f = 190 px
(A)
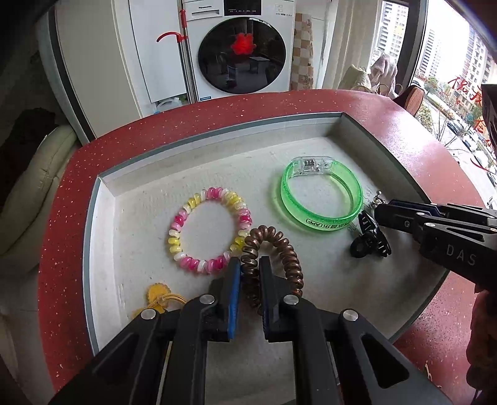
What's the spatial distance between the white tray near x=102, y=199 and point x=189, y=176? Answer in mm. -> About 93 mm
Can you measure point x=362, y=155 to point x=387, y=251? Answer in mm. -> About 123 mm
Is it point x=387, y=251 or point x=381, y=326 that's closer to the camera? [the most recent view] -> Point x=381, y=326
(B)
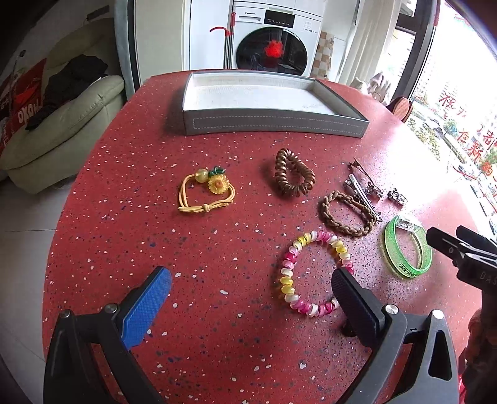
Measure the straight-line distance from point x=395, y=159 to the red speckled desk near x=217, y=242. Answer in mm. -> About 334 mm
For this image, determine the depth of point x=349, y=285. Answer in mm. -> About 85 mm
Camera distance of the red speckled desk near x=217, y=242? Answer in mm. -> About 150 mm
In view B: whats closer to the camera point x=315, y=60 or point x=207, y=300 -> Point x=207, y=300
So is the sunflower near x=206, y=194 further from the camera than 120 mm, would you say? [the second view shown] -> Yes
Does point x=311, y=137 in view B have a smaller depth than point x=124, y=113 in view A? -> Yes
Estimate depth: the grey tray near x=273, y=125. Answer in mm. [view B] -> About 239 mm
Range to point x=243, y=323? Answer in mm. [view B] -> About 117 mm
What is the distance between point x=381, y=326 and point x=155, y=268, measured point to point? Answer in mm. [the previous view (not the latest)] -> About 181 mm
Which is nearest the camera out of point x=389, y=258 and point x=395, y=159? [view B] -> Point x=389, y=258
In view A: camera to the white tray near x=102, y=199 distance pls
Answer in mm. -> About 145 mm
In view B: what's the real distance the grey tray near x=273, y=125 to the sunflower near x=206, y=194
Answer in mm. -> About 140 mm
